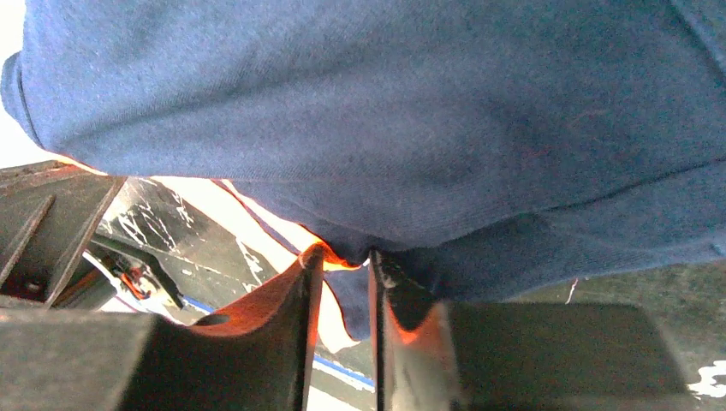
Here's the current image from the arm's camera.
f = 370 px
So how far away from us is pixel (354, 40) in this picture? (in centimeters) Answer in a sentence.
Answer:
In camera coordinates, pixel (354, 40) has a depth of 8.6 cm.
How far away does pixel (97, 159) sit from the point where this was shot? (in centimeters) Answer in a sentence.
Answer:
From the lens, pixel (97, 159) is about 15.7 cm away.
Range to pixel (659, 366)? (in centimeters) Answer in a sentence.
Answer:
The range from the camera to pixel (659, 366) is 3.0 cm.
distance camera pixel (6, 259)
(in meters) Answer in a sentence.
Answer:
Looking through the camera, pixel (6, 259) is about 0.170 m away.
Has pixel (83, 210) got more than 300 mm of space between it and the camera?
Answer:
nope
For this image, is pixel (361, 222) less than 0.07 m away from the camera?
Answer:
nope
